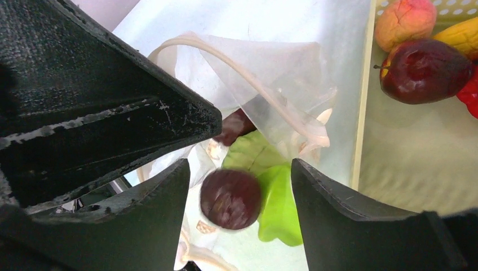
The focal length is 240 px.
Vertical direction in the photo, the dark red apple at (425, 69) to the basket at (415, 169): down.
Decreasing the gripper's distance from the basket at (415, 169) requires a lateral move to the right.
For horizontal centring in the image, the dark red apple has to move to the left.
